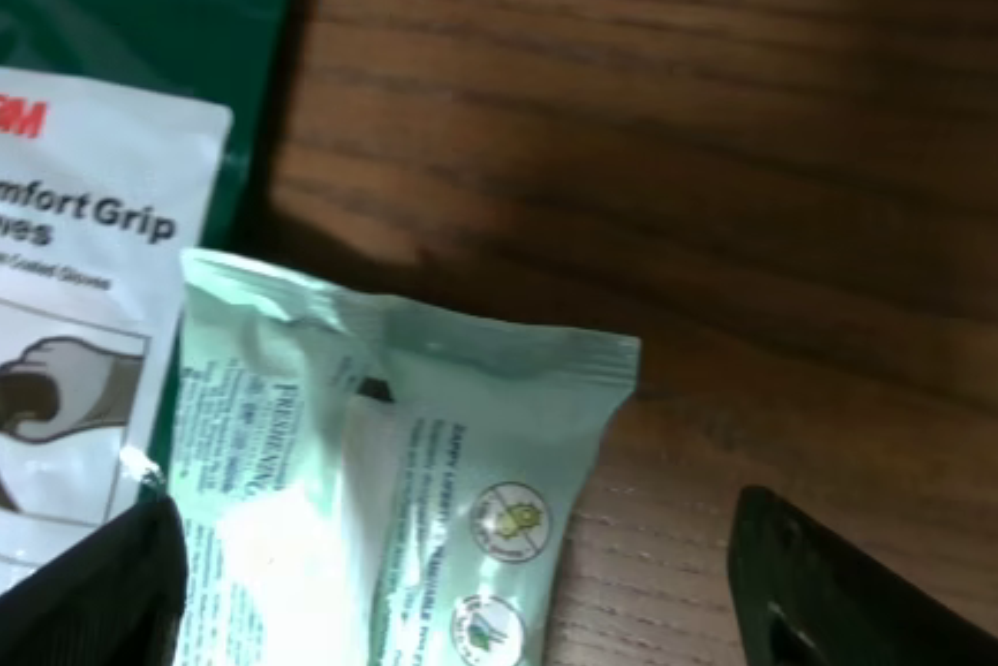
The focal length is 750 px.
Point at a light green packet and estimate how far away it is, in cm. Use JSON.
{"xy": [392, 420], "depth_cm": 12.7}
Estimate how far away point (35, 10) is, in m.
0.164
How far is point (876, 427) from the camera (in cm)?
13.3
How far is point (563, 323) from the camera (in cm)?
14.6
